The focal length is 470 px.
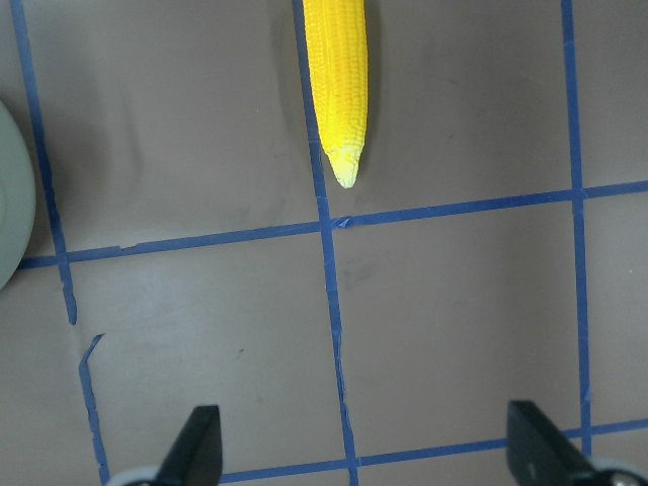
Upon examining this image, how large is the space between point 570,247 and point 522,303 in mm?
69

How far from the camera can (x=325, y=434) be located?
468 millimetres

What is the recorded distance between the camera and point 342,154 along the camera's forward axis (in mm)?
391

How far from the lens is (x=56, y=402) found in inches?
17.87

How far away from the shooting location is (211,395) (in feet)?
1.50

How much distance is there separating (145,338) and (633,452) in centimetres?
50.6

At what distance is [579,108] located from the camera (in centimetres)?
42.6

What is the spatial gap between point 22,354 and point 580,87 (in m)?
0.57

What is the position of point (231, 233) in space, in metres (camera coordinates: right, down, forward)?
(-0.087, -0.011, 0.434)

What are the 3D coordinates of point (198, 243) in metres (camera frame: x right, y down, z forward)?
(-0.117, -0.001, 0.435)

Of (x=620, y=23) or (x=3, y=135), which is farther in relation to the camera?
(x=620, y=23)

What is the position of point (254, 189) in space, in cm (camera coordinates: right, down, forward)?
(-6.4, -5.0, 42.9)

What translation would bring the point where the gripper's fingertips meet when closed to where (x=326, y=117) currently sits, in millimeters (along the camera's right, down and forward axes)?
(-11, -162, 225)

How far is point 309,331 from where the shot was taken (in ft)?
1.48

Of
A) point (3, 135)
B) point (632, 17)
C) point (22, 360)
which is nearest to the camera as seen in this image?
point (3, 135)

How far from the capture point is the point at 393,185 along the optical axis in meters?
0.43

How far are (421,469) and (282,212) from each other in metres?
0.30

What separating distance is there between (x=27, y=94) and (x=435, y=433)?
49.5 centimetres

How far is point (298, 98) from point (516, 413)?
0.34 metres

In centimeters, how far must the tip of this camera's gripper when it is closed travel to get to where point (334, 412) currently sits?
32.3

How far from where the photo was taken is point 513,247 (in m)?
0.44

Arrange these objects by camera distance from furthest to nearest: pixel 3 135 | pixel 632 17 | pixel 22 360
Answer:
1. pixel 22 360
2. pixel 632 17
3. pixel 3 135

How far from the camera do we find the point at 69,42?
0.41 metres

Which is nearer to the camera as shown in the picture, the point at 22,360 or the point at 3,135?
the point at 3,135

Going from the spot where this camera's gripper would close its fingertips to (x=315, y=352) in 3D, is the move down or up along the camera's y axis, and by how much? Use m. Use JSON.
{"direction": "down", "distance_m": 0.047}

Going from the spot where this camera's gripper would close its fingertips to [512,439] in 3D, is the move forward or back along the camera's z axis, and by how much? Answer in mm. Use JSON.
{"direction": "back", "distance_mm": 19}

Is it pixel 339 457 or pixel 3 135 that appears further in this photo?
pixel 339 457
